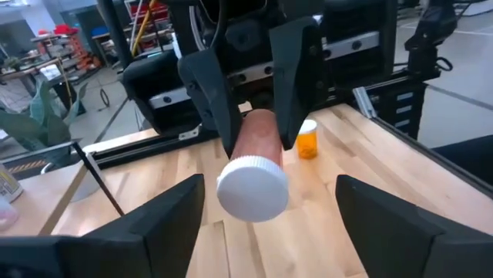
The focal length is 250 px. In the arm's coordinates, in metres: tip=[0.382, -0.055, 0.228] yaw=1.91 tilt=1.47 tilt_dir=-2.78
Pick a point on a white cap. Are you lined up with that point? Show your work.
White cap: pixel (253, 188)
Spot straight below the gripper: (271, 184)
Error right in the image: about -0.007 m
Error up in the image: about -0.016 m
Image right, in the arm's axes = (cos(yaw), sin(yaw)) = (cos(1.91), sin(1.91)) = (-0.333, 0.943)
Image up, in the arm's axes = (-sin(yaw), cos(yaw)) = (-0.943, -0.333)
Move = error right * image right + error up * image up = -0.007 * (-0.333, 0.943) + (-0.016) * (-0.943, -0.333) = (0.017, -0.001) m
New position = tip + move = (0.382, -0.055) + (0.017, -0.001) = (0.399, -0.056) m
Length of the move = sqrt(0.017^2 + (-0.001)^2) = 0.017 m
Lined up (within 0.02 m)? 0.017 < 0.02, so yes
